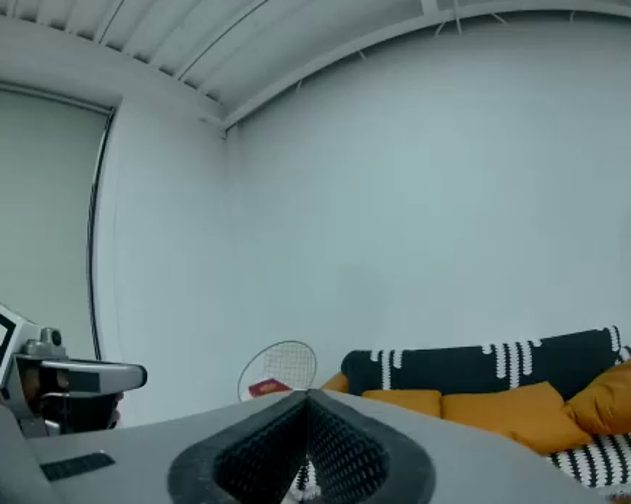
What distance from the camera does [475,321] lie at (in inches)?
36.59

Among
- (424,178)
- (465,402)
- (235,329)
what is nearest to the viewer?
(465,402)

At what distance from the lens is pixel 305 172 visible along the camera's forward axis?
5.057 ft

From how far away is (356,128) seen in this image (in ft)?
4.504

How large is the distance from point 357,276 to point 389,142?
0.835m

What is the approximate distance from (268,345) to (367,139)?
1.588 meters

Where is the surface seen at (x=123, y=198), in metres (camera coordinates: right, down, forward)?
(-1.191, -0.364, 1.116)

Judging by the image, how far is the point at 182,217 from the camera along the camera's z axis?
1.463m

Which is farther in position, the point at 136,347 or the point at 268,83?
the point at 268,83

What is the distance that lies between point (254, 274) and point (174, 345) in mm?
771

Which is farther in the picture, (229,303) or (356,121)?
(229,303)

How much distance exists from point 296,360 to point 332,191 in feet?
3.701

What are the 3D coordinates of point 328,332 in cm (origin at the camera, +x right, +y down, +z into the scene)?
(8.3, 50.7, 132.0)

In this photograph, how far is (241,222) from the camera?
180.8 cm

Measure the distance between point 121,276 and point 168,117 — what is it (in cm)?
129.1

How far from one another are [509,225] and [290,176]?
1.397 m

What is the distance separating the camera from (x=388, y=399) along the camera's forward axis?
818 mm

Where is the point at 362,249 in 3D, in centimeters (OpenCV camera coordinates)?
(27.3, -1.5, 128.2)

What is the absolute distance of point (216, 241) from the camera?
1665 millimetres

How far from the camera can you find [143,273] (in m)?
1.148

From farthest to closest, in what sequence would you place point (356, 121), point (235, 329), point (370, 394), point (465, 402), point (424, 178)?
1. point (235, 329)
2. point (356, 121)
3. point (424, 178)
4. point (370, 394)
5. point (465, 402)

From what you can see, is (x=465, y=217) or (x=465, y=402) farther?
(x=465, y=217)

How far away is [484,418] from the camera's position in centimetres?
57.6
